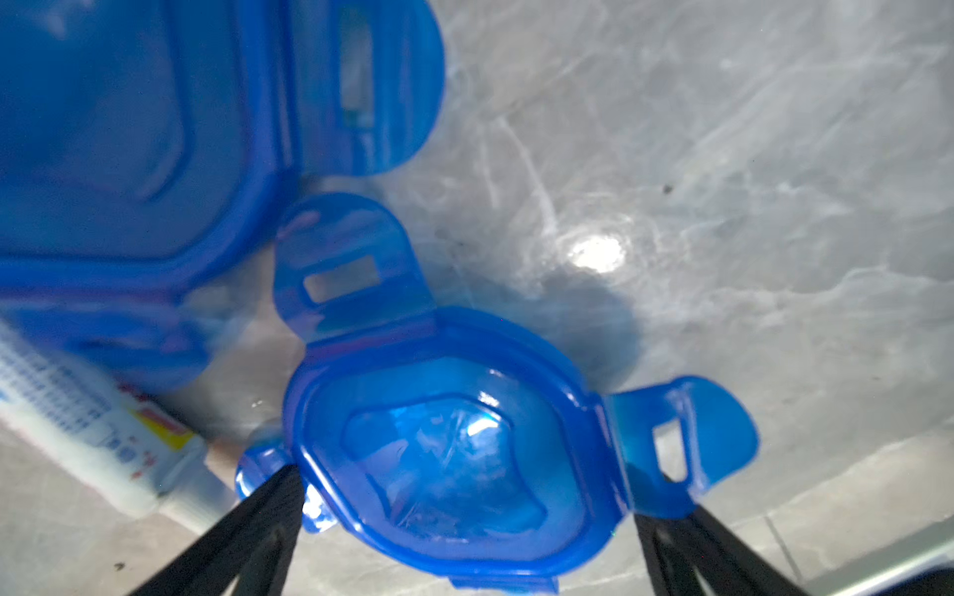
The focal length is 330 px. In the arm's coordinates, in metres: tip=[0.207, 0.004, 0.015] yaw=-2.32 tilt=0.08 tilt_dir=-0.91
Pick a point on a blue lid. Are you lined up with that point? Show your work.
Blue lid: at (458, 448)
Where the gripper would land: (468, 480)
Error right in the picture ~ -0.002 m
Error up in the picture ~ 0.017 m
Picture right, in the arm's axes = (cos(yaw), sin(yaw)) = (cos(-2.32), sin(-2.32)) = (-0.681, -0.732)
Picture up, in the arm's axes = (-sin(yaw), cos(yaw)) = (0.732, -0.681)
Move = error right * picture right + error up * picture up = -0.002 * (-0.681, -0.732) + 0.017 * (0.732, -0.681) = (0.014, -0.010) m
Goal = tip + move = (0.207, 0.004) + (0.014, -0.010) = (0.221, -0.006) m
Distance to move = sqrt(0.014**2 + (-0.010)**2) = 0.017 m
Lined up (within 0.02 m)? 0.017 < 0.02, so yes
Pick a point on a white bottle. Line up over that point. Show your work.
White bottle: at (94, 425)
Where the gripper would land: (468, 480)
Error right in the picture ~ -0.085 m
Error up in the picture ~ 0.028 m
Picture right, in the arm's axes = (cos(yaw), sin(yaw)) = (cos(-2.32), sin(-2.32)) = (-0.681, -0.732)
Picture up, in the arm's axes = (-sin(yaw), cos(yaw)) = (0.732, -0.681)
Move = error right * picture right + error up * picture up = -0.085 * (-0.681, -0.732) + 0.028 * (0.732, -0.681) = (0.078, 0.043) m
Goal = tip + move = (0.207, 0.004) + (0.078, 0.043) = (0.285, 0.047) m
Distance to move = sqrt(0.078**2 + 0.043**2) = 0.089 m
Lined up before the move (within 0.02 m)? 0.089 >= 0.02, so no
